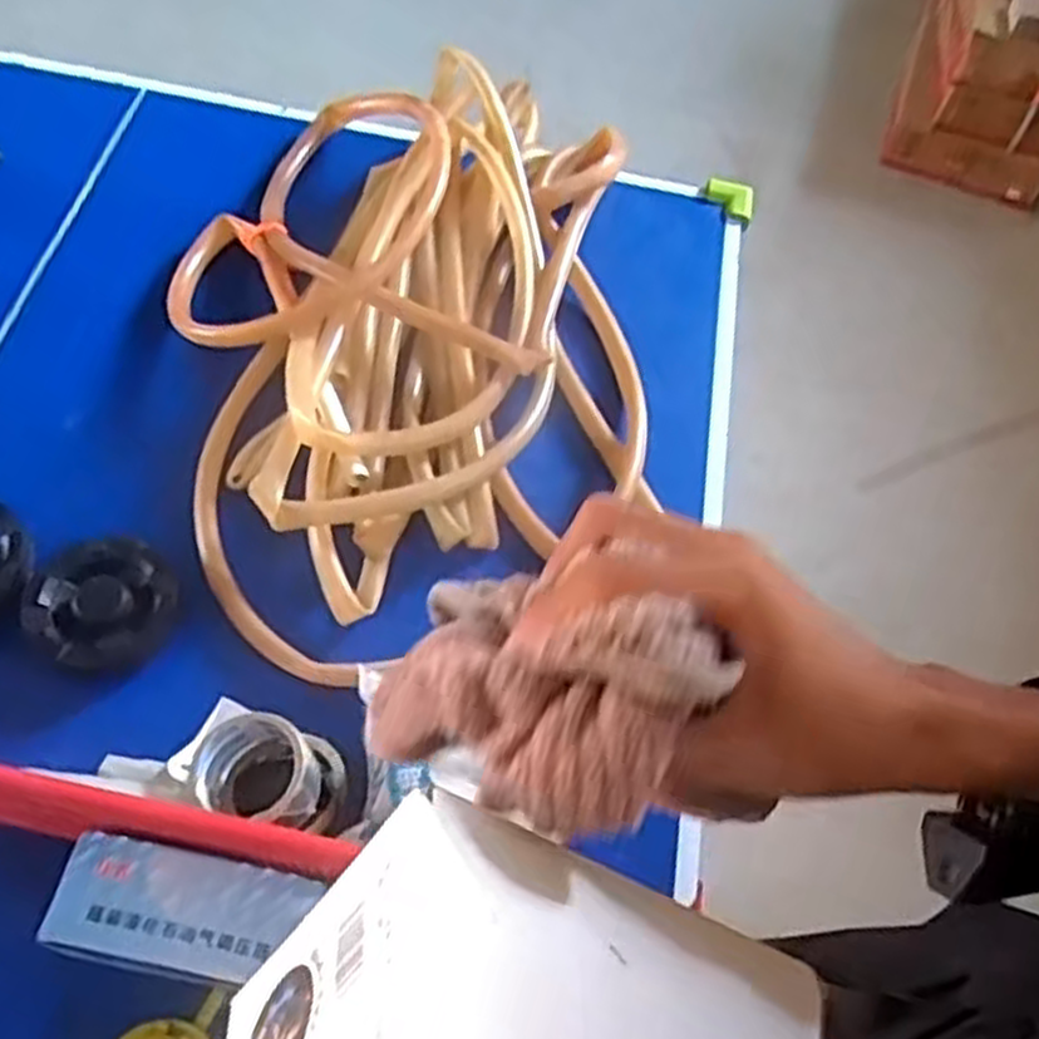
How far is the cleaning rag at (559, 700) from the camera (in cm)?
32.0
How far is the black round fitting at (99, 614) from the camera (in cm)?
83.9
